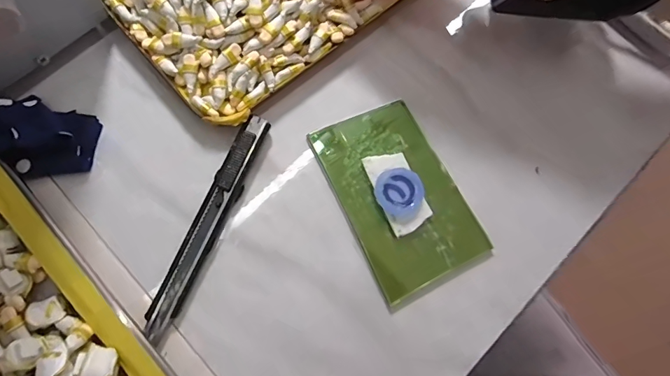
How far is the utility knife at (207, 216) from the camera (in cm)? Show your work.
Opposite edges: (261, 118), (148, 342)
Physical size parallel to the image plane ≈ 13.8 cm
Size in the image = sqrt((261 - 148)^2 + (342 - 118)^2) = 251 px
Focal length ≈ 420 px
Distance = focal length * physical size / size in the image = 420 * 13.8 / 251 = 23.1 cm
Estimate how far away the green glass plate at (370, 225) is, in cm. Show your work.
Opposite edges: (357, 115), (440, 280)
Physical size parallel to the image plane ≈ 10.7 cm
Size in the image = sqrt((440 - 357)^2 + (280 - 115)^2) = 185 px
Distance = focal length * physical size / size in the image = 420 * 10.7 / 185 = 24.3 cm
